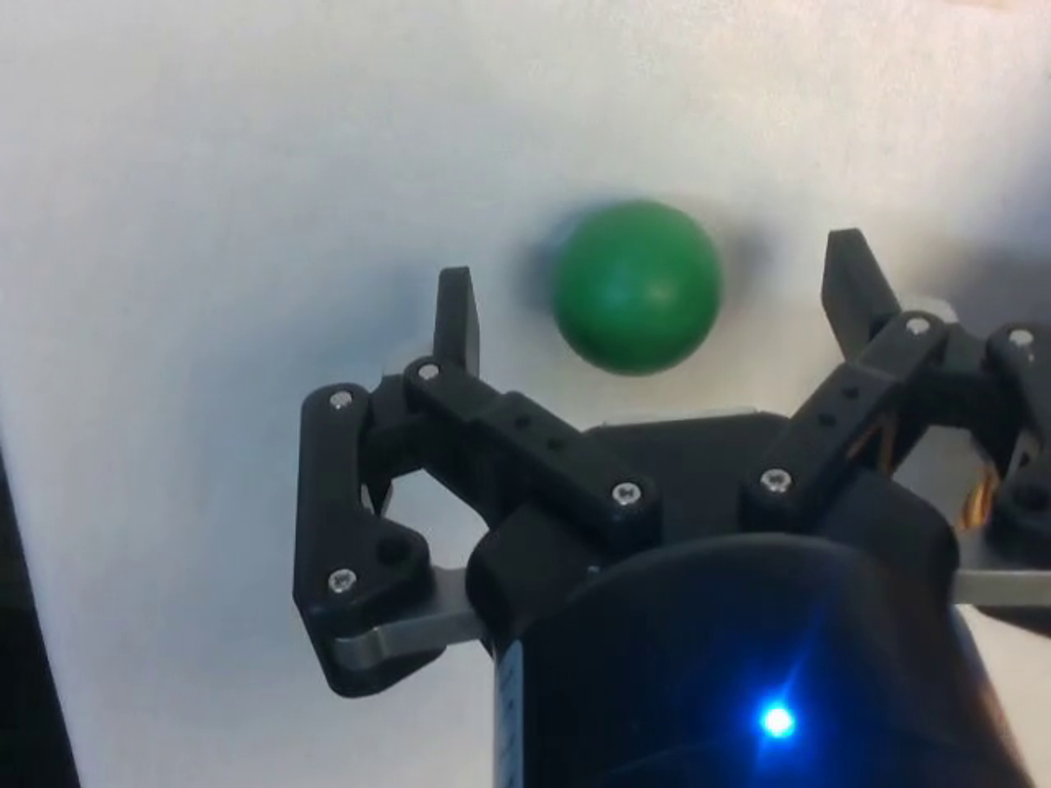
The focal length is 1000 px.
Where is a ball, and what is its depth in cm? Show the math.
Location: (639, 286)
Opposite edges: (596, 365), (674, 208)
Size in the image = √((674 - 596)² + (365 - 208)²) = 175 px
Real size ≈ 4.3 cm
Distance from the camera = focal length × real size / size in the image = 1000 × 4.3 / 175 = 24.6 cm
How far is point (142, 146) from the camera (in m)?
0.257
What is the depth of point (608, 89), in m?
0.247
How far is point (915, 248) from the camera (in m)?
0.271
